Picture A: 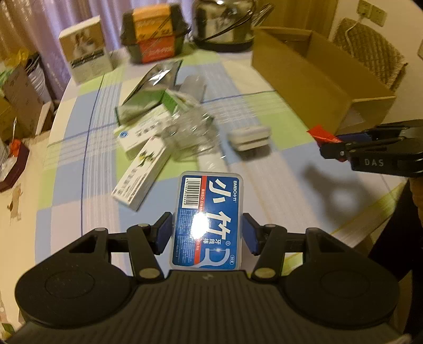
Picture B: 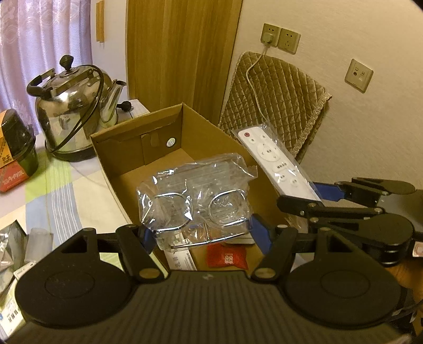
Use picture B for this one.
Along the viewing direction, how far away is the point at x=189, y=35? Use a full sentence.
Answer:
From where the picture was taken, the point at x=189, y=35 is about 61.5 centimeters away.
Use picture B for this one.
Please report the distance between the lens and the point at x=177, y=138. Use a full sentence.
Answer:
As far as I can tell, the point at x=177, y=138 is 47.0 centimeters from the camera.
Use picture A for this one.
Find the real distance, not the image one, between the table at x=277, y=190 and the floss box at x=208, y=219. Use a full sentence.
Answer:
The floss box at x=208, y=219 lies at a distance from the table at x=277, y=190 of about 19.2 centimeters.
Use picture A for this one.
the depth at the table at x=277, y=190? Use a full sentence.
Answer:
In camera coordinates, the table at x=277, y=190 has a depth of 29.8 centimeters.
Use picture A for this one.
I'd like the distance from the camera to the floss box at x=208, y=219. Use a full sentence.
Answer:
Measured from the camera, the floss box at x=208, y=219 is 14.1 centimeters away.
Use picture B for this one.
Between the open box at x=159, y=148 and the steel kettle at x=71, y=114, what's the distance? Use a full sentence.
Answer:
A straight line from the open box at x=159, y=148 to the steel kettle at x=71, y=114 would be 22.5 centimeters long.
